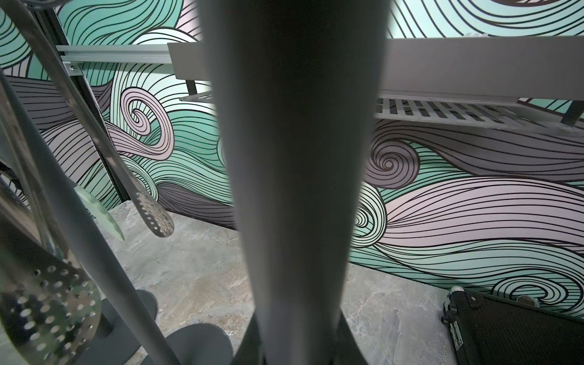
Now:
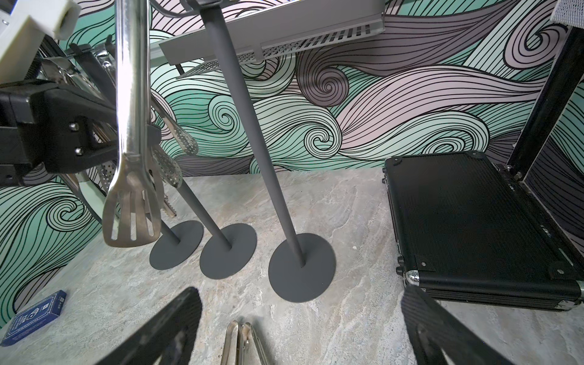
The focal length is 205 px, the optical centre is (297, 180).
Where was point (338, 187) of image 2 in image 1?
[371, 303]
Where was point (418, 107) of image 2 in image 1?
[511, 228]
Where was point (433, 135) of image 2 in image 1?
[521, 269]
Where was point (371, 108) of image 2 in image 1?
[441, 208]
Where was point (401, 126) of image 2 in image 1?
[478, 243]
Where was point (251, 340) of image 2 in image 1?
out of view
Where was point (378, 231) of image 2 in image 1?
out of view
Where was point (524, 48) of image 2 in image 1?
out of view
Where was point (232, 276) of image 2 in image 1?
out of view
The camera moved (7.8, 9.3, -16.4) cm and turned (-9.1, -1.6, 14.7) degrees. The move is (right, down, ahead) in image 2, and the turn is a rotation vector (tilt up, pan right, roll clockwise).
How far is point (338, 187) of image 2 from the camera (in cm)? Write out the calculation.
Match in image 1: (371, 303)
Lens distortion: small, but non-square pixels can throw off triangulation
Depth by eye ≈ 57.6 cm
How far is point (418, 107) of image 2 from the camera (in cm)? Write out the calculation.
Match in image 1: (511, 228)
Lens distortion: small
With the camera's turn undone = (511, 228) rotated by (9.1, 1.6, -14.7) degrees = (524, 138)
Disparity in x = 524 − 418 = 106 px
Pixels from centre = 524 − 297 = 227 px
Depth = (focal length × move right − pixels from centre × move ahead) ÷ disparity = (205 × 7.8 − 227 × (-16.4)) ÷ 106 = (1599 − (-3722.8)) ÷ 106 = 5321.8 ÷ 106 = 50.2 cm
